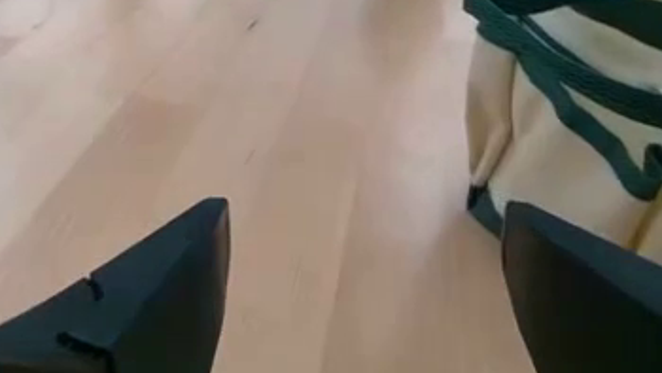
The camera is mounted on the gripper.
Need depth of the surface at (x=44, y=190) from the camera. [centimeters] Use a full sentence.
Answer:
The camera's distance to the surface at (x=44, y=190) comes out to 28.5 centimeters.
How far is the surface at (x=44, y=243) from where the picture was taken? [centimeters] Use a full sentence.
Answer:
Relative to the camera, the surface at (x=44, y=243) sits at a depth of 26.1 centimeters.
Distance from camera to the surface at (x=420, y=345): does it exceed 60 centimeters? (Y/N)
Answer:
N
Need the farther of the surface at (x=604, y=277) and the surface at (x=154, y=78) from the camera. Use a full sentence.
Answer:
Of the pair the surface at (x=604, y=277) and the surface at (x=154, y=78), the one farther out is the surface at (x=154, y=78).
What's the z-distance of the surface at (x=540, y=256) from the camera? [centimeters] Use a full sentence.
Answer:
As far as I can tell, the surface at (x=540, y=256) is 9.3 centimeters from the camera.
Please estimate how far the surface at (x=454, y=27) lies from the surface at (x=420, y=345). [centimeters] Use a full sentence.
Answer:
The direct distance between the surface at (x=454, y=27) and the surface at (x=420, y=345) works out to 30.9 centimeters.
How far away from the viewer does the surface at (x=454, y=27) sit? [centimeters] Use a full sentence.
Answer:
The range from the camera to the surface at (x=454, y=27) is 48.4 centimeters.
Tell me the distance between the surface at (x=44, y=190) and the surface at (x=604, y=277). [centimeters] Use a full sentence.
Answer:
The Euclidean distance from the surface at (x=44, y=190) to the surface at (x=604, y=277) measures 26.7 centimeters.
